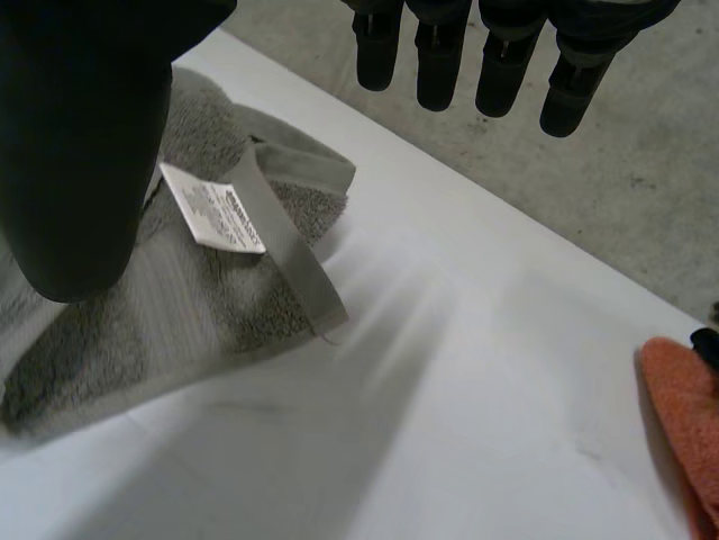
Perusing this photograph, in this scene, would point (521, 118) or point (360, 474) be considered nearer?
point (360, 474)

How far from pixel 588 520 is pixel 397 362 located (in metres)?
0.13

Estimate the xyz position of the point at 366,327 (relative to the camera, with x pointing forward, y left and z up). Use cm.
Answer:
(27.3, -0.7, -3.8)

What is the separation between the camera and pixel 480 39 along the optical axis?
55.5 cm

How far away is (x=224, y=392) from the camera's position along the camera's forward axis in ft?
0.67

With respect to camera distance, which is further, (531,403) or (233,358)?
(531,403)

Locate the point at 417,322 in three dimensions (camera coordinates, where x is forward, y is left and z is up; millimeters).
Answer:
(298, -41, -38)

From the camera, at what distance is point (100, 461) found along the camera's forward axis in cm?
16.2

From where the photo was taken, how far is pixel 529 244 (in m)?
0.50

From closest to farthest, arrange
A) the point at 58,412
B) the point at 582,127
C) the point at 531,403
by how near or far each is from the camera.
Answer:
the point at 58,412 < the point at 531,403 < the point at 582,127

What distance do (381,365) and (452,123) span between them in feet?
1.47

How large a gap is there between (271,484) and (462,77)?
21.57 inches

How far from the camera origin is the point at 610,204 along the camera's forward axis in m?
0.56

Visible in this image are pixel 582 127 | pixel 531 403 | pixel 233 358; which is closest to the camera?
pixel 233 358

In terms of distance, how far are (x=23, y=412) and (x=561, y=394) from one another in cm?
30.2

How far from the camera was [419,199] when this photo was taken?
45.6 centimetres

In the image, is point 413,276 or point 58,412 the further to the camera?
point 413,276

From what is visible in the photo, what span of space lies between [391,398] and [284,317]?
0.239 feet

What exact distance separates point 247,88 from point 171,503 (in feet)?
1.57

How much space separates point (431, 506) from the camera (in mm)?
201

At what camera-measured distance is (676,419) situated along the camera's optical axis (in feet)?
0.94

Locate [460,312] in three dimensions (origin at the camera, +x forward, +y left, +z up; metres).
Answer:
(0.327, -0.077, -0.034)

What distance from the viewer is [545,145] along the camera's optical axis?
0.57 meters
